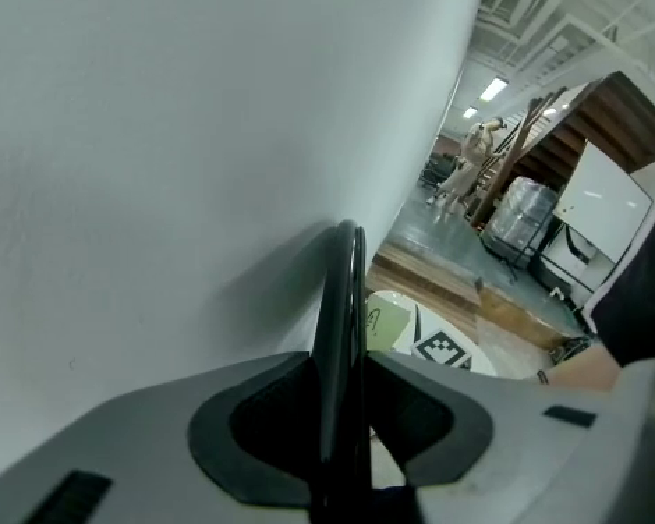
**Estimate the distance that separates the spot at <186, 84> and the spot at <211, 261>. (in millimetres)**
81

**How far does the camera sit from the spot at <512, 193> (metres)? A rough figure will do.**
2.22

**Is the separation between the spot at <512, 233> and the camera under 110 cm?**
Nope

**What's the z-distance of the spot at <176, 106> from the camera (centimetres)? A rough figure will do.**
5

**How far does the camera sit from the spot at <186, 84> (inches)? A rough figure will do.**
2

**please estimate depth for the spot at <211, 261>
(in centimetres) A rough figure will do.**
10

